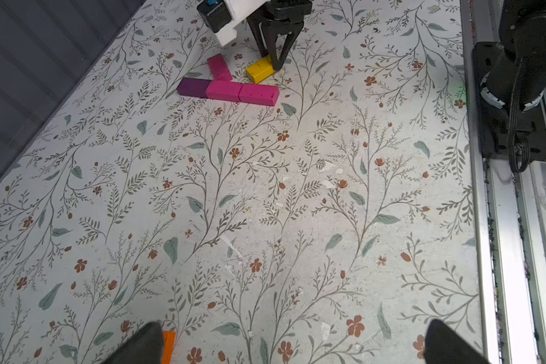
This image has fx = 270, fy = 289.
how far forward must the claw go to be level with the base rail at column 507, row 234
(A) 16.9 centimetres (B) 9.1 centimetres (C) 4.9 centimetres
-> A
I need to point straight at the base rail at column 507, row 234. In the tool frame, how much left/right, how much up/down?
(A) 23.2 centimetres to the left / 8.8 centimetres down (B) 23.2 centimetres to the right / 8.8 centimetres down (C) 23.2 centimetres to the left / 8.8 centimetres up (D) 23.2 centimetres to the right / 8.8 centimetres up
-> B
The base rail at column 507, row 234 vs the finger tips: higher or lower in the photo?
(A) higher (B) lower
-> A
